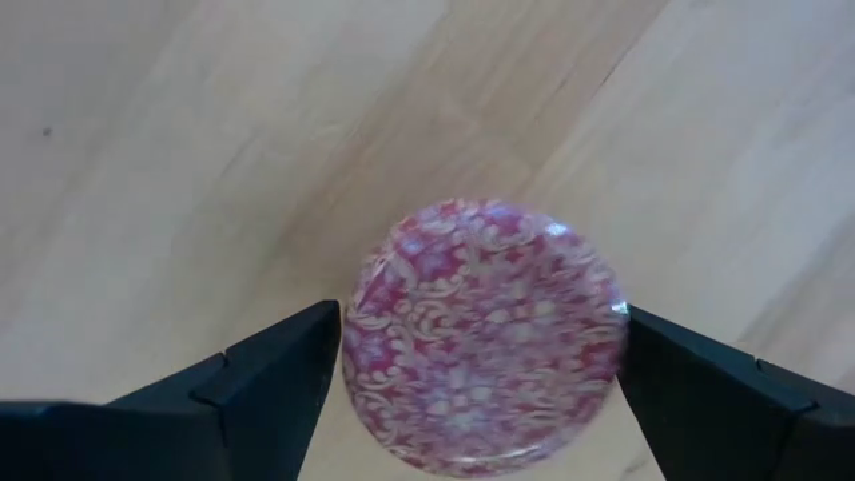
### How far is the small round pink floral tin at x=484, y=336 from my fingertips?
2.0 cm

